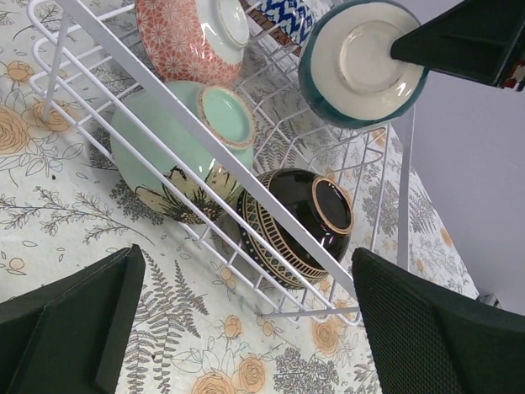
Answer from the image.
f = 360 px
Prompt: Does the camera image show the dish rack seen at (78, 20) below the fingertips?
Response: no

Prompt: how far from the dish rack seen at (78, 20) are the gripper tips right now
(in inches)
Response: about 5.3 in

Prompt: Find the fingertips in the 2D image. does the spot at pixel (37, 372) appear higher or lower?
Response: lower

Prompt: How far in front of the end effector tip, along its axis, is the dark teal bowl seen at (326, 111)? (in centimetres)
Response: about 19.6 cm

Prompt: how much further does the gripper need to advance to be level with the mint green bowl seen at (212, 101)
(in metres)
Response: about 0.138 m

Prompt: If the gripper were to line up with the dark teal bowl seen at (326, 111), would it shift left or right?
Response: right

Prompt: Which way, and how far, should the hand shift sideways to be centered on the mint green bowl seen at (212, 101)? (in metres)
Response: left by 0.024 m

